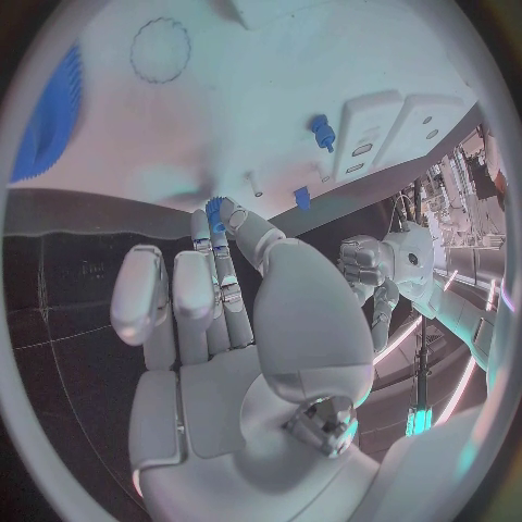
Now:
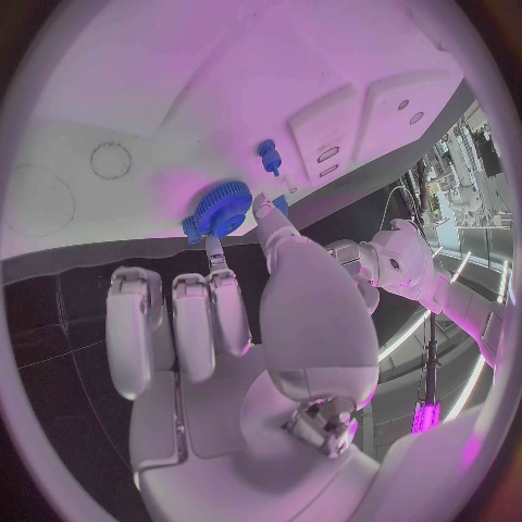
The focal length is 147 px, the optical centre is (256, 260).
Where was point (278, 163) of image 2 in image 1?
[333, 139]
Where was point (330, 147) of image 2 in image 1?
[366, 142]
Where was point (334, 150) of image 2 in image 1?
[368, 147]
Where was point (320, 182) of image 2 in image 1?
[343, 179]
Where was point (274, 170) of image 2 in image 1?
[328, 145]
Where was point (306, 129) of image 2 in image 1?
[359, 117]
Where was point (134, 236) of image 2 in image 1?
[140, 197]
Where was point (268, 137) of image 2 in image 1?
[324, 112]
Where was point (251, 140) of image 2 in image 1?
[309, 110]
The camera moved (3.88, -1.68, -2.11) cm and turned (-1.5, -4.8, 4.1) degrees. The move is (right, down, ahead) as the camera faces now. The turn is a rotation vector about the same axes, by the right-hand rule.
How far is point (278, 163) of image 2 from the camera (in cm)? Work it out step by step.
Match in image 1: (333, 139)
Lens distortion: too large to triangulate
Estimated depth ≈ 9.9 cm
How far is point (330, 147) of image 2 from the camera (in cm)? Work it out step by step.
Match in image 1: (366, 142)
Lens distortion: too large to triangulate
Estimated depth ≈ 10.9 cm
